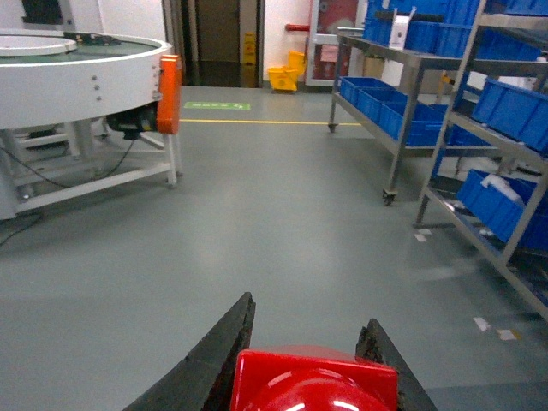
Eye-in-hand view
(1) Which is the more distant of the spot at (167,54) and the spot at (384,28)? Reply in plain English.
Solution: The spot at (384,28) is the more distant one.
(2) Which is the more distant of the spot at (416,137) and the spot at (277,387)? Reply in plain English.
Solution: The spot at (416,137) is the more distant one.
(3) Which is the more distant of the spot at (446,123) and the spot at (516,239)? Reply in plain English.
Solution: The spot at (446,123) is the more distant one.
(4) Depth of the spot at (405,134) from the viewer? Reply in plain English.
Solution: 196 centimeters or so.
(5) How far is the spot at (416,137) located from the spot at (384,28)? Reply in plain English.
Solution: The distance is about 98 centimeters.
(6) Between the spot at (446,123) and the spot at (405,134), how far is it? Reply in plain English.
Solution: roughly 30 centimeters
